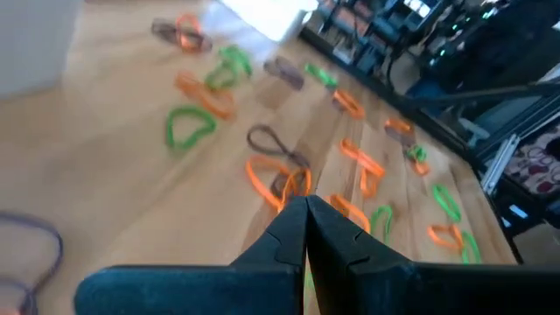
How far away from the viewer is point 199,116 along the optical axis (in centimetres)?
29.0

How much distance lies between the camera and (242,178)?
10.31 inches

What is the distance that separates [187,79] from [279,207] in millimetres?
185

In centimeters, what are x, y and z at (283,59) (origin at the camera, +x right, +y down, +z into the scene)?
(0.2, -18.7, 52.5)

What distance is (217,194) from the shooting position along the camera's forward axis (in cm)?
23.4

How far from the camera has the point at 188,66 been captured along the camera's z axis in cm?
34.1

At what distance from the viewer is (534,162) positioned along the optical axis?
239.2 cm

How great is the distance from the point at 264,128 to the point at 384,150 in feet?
0.790

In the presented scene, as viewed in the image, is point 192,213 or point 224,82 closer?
point 192,213

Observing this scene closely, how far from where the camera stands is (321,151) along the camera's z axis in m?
0.368

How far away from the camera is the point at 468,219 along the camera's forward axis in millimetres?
466

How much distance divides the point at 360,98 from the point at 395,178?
233 millimetres

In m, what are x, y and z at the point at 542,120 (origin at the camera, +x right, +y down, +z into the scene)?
(0.562, -0.086, 0.605)

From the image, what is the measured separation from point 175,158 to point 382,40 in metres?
0.580

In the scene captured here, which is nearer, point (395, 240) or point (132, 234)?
point (132, 234)

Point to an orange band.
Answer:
[279, 185]

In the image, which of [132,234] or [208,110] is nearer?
[132,234]

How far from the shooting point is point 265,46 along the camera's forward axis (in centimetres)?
51.9
